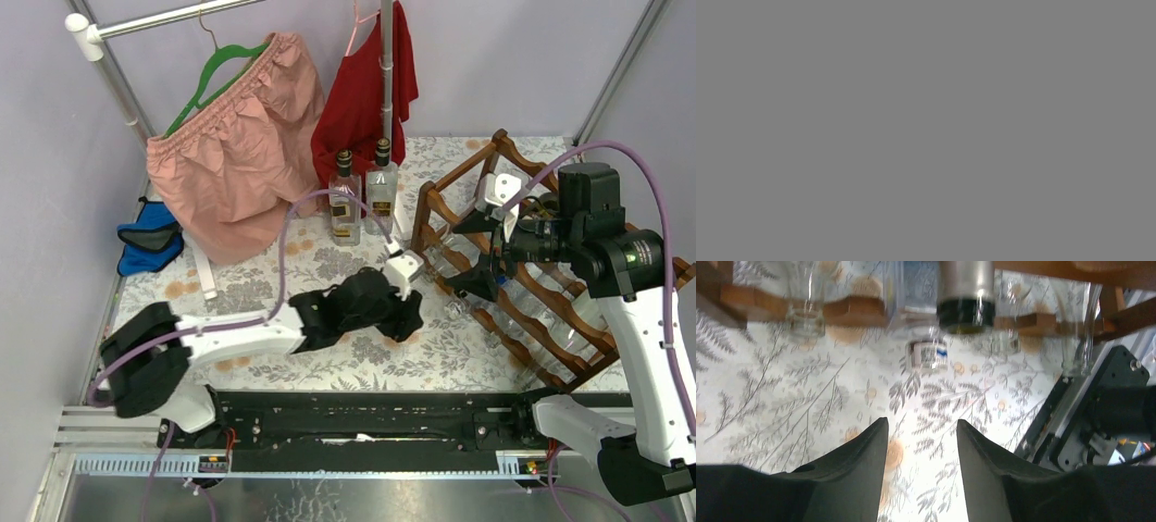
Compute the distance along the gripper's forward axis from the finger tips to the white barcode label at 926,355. 5.2 centimeters
